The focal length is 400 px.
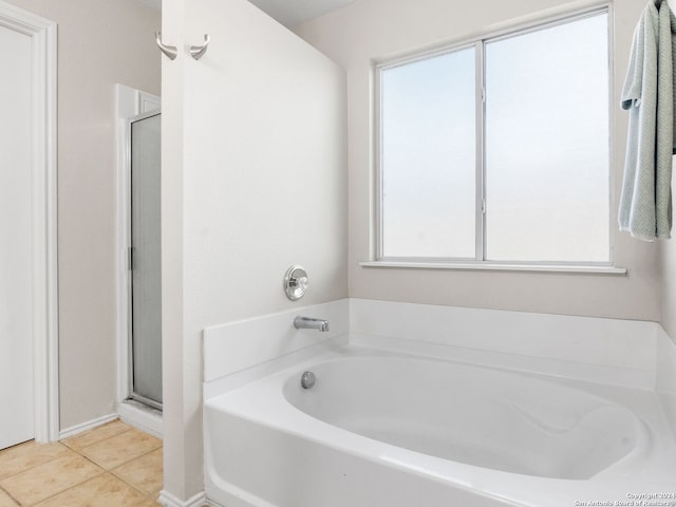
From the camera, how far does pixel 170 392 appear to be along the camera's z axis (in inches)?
59.7

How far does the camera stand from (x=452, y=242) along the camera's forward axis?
219 cm

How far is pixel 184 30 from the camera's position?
144 centimetres

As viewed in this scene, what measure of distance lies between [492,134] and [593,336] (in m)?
1.07

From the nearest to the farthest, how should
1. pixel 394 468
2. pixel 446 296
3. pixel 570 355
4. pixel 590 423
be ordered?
pixel 394 468 < pixel 590 423 < pixel 570 355 < pixel 446 296

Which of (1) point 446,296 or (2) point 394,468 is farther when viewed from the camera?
(1) point 446,296

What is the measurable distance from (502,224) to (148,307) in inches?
78.8

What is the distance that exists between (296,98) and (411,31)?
30.7 inches

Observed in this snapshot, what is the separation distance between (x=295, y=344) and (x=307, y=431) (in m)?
0.71

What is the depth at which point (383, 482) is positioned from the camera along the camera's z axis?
1.08 m

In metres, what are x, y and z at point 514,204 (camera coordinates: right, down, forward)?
(0.89, -0.25, 2.01)

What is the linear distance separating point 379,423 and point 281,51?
1877 mm

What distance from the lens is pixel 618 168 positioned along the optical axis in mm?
1701

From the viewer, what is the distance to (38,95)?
6.47 feet

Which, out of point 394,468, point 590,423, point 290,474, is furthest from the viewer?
point 590,423

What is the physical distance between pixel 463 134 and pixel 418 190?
0.38 m

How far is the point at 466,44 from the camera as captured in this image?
211 cm

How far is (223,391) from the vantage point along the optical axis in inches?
62.6

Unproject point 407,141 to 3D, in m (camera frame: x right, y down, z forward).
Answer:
(0.40, -0.66, 2.33)

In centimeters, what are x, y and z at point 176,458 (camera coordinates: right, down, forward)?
(-61, 78, 150)

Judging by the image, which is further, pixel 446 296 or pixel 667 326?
pixel 446 296

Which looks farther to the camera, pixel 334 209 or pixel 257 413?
pixel 334 209

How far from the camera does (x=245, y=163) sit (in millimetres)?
1708
